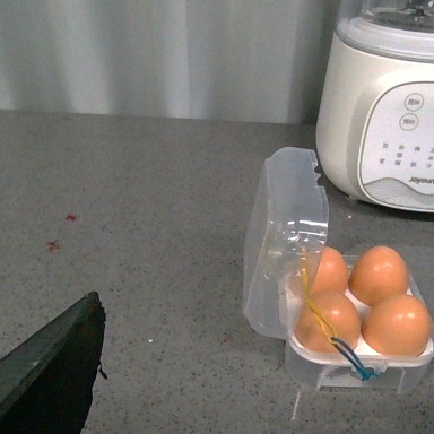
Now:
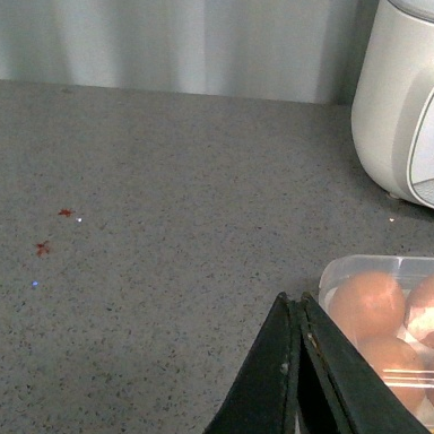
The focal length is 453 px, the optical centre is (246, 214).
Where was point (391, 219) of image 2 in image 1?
[349, 216]
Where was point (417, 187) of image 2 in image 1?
[367, 187]
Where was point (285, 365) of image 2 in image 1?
on the gripper
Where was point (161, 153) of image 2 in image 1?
[151, 168]
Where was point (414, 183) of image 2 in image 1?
[364, 184]
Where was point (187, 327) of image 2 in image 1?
[176, 301]
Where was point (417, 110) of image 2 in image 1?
[362, 123]
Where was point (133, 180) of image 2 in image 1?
[128, 190]
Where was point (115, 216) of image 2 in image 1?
[114, 219]
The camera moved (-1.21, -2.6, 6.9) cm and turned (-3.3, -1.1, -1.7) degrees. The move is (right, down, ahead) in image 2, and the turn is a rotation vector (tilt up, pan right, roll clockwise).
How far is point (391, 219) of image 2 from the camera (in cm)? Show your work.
Same point in image 1: (349, 216)
Lens distortion: small
Without the rotation = (349, 216) rotated by (3.3, 1.1, 1.7) degrees = (359, 193)
Disparity in x = 359 − 391 = -32 px
Pixels from centre = 359 − 246 = 113 px
Depth = (focal length × move right − pixels from centre × move ahead) ÷ disparity = (453 × (-1.21) − 113 × 6.9) ÷ (-32) = (-548.13 − 779.7) ÷ (-32) = -1327.83 ÷ (-32) = 41.5 cm
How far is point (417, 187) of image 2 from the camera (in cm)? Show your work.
Same point in image 1: (367, 187)
Lens distortion: small
Without the rotation = (367, 187) rotated by (3.3, 1.1, 1.7) degrees = (378, 164)
Disparity in x = 378 − 417 = -39 px
Pixels from centre = 378 − 246 = 132 px
Depth = (focal length × move right − pixels from centre × move ahead) ÷ disparity = (453 × (-1.21) − 132 × 6.9) ÷ (-39) = (-548.13 − 910.8) ÷ (-39) = -1458.93 ÷ (-39) = 37.4 cm
